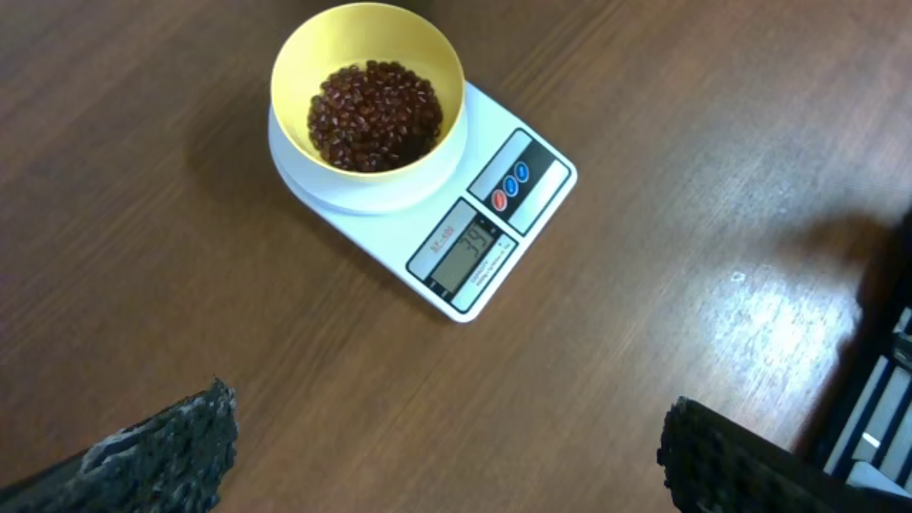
the yellow bowl located at (359, 33) fingertip range (millimeters):
296
sideways move to the white scale located at (448, 221) (millimeters):
left by 6
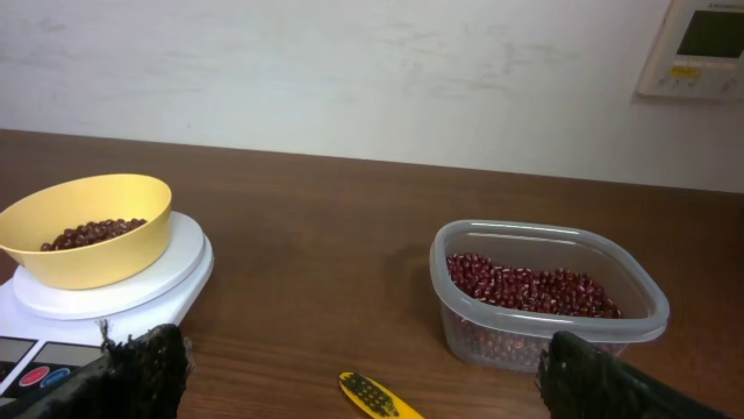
the white scale located at (48, 314) fingertip range (millimeters):
297
sideways move to the pale yellow bowl located at (128, 197) (millimeters):
left by 229
